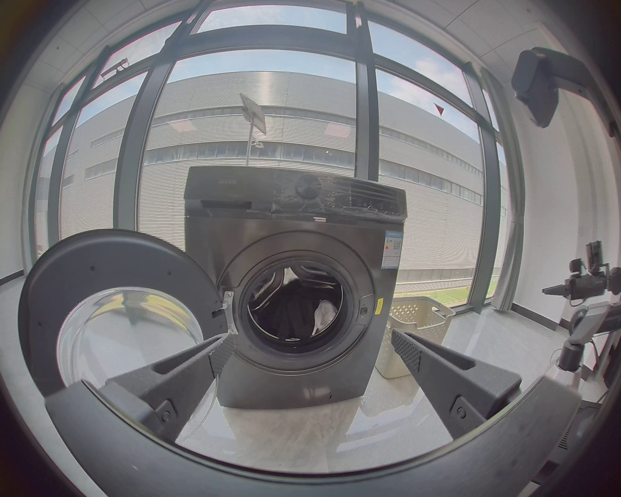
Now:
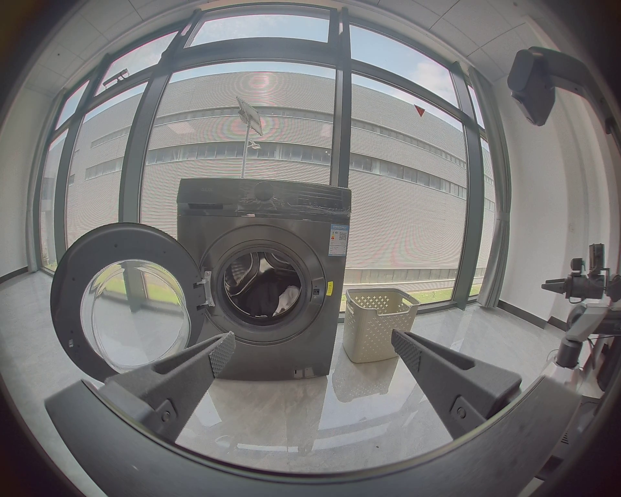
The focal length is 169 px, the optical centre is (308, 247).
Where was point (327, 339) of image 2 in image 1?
[368, 360]
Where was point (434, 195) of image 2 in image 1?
[456, 197]
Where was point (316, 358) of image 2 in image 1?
[354, 381]
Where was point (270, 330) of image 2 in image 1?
[306, 357]
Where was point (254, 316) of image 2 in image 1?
[284, 340]
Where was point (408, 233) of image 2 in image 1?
[432, 237]
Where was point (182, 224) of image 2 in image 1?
[193, 228]
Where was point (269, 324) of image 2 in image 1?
[305, 350]
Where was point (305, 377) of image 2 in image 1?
[338, 399]
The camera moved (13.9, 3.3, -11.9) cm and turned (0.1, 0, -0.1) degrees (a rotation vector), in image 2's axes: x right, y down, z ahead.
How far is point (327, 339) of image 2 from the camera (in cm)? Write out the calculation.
Same point in image 1: (368, 360)
Lens distortion: too large to triangulate
Estimated depth: about 64.0 cm
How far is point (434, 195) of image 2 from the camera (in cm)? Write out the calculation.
Same point in image 1: (456, 197)
Lens distortion: too large to triangulate
Estimated depth: about 123.0 cm
